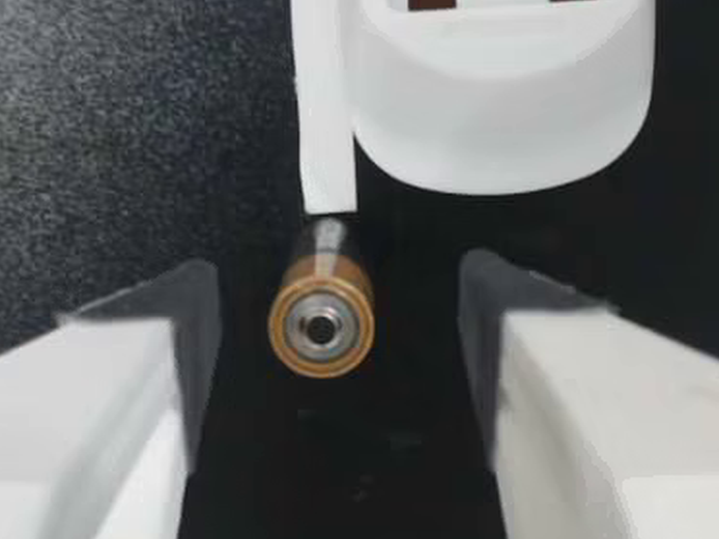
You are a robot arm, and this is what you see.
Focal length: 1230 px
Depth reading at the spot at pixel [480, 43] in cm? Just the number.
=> 17.6
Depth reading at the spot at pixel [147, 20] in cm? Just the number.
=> 19.8
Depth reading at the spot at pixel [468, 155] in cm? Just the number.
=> 18.8
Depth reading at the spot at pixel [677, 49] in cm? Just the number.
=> 19.9
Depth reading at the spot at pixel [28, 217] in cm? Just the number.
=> 20.3
